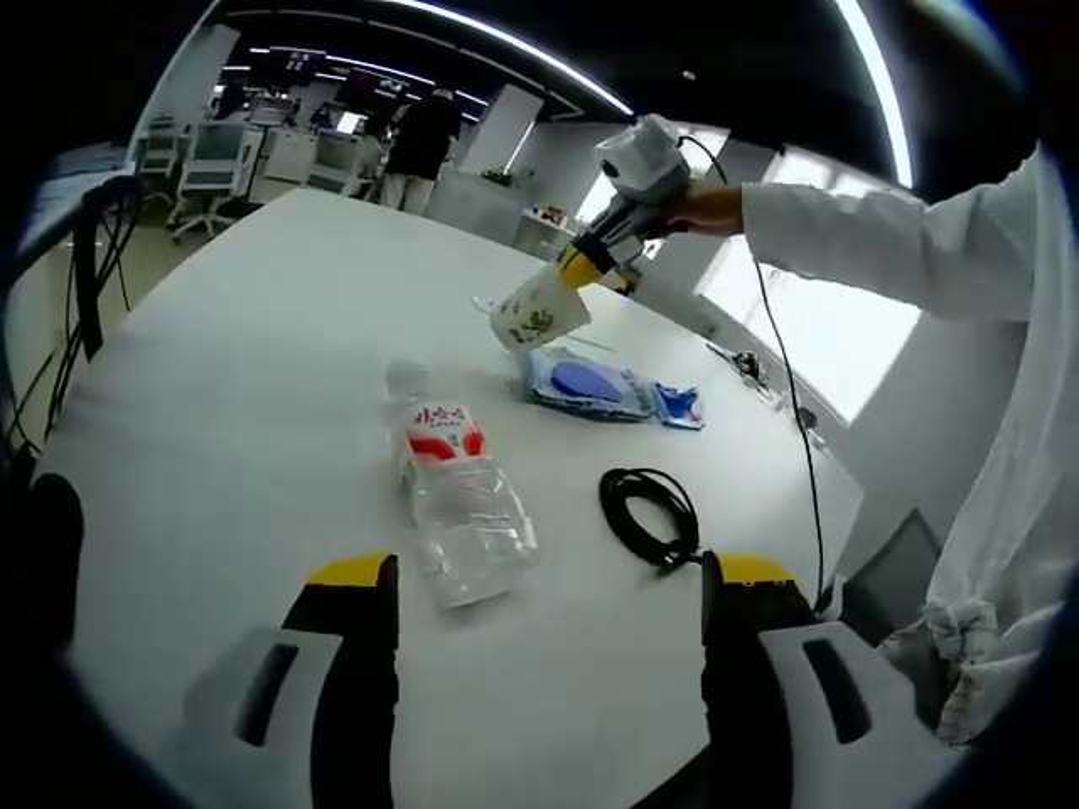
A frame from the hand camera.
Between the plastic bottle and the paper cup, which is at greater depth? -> the paper cup
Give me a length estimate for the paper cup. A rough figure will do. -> about 9 centimeters
